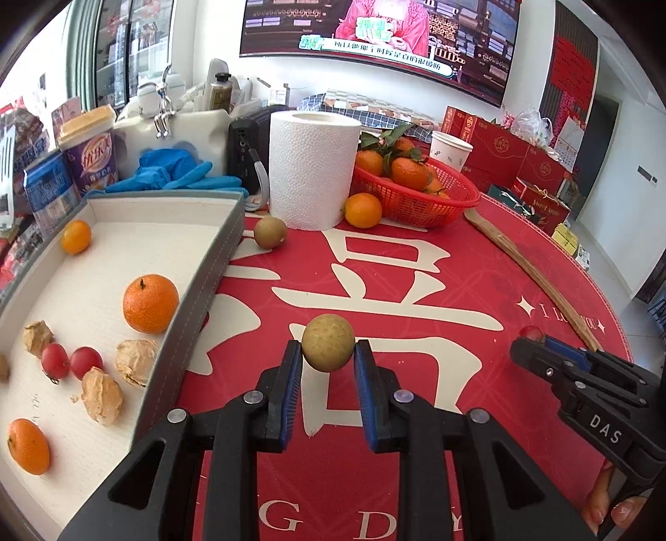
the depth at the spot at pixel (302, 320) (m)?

0.162

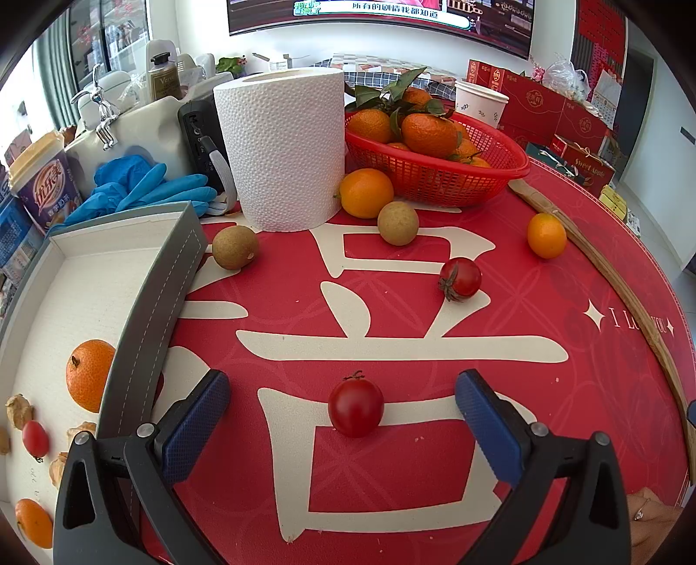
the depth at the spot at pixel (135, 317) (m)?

0.090

